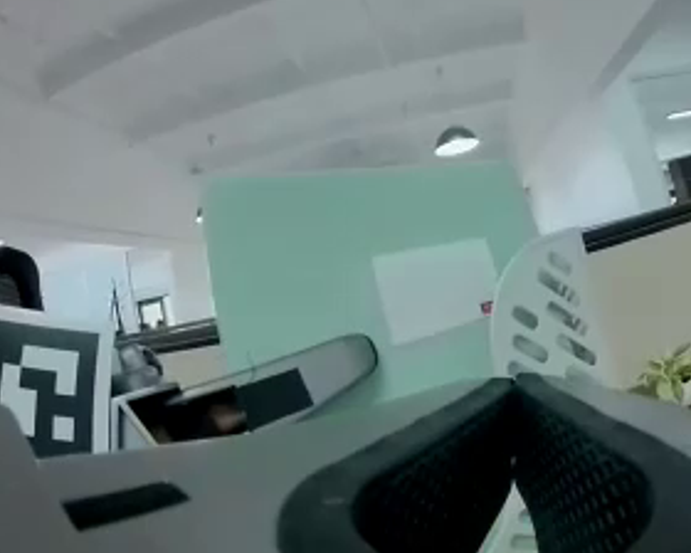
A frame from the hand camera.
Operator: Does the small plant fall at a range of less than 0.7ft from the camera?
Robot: No
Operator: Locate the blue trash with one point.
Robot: Not in the image
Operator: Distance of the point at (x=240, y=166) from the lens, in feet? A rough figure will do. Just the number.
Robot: 19
